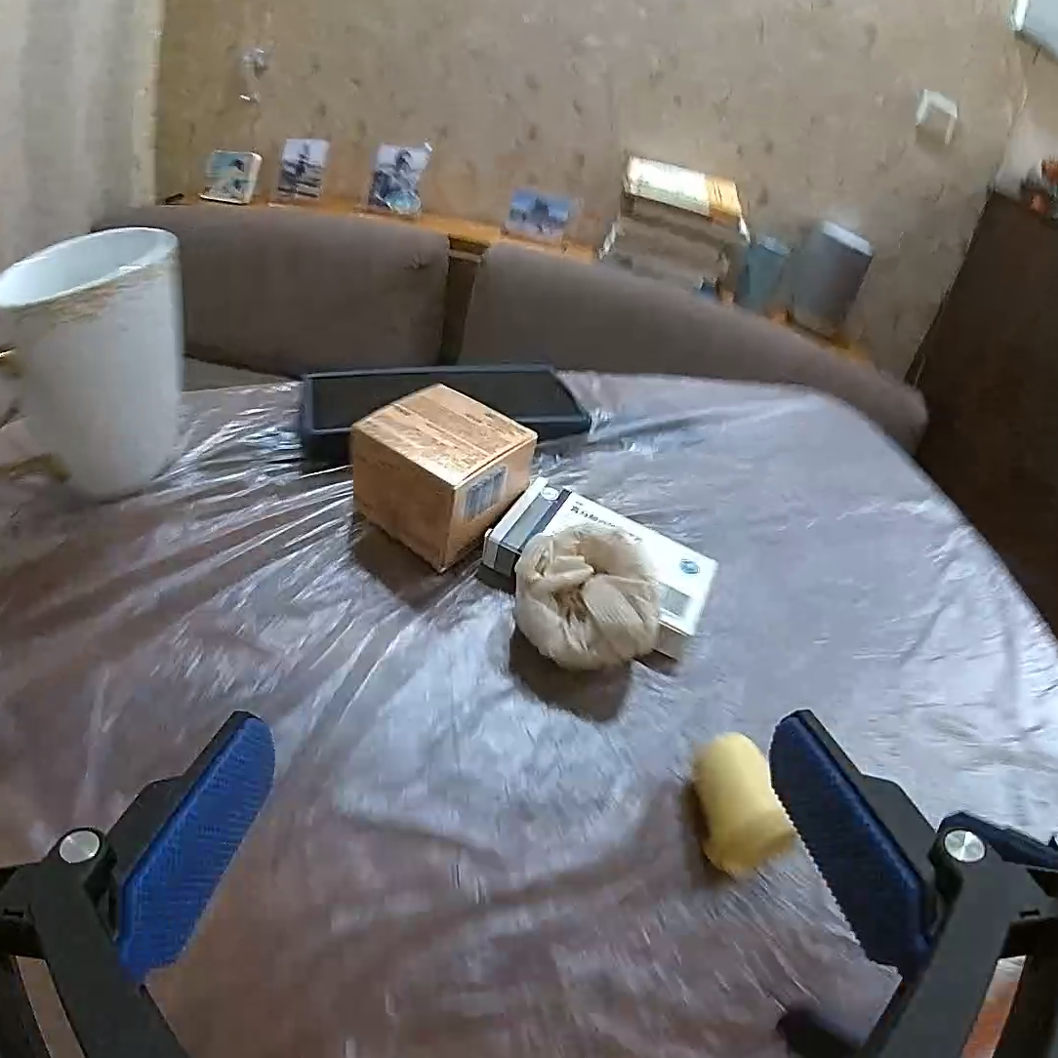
In reality, the brown cardboard box is 70 mm wide.
Comparing the crinkled plastic sheet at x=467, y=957 with the brown cardboard box, the object at greater depth is the brown cardboard box.
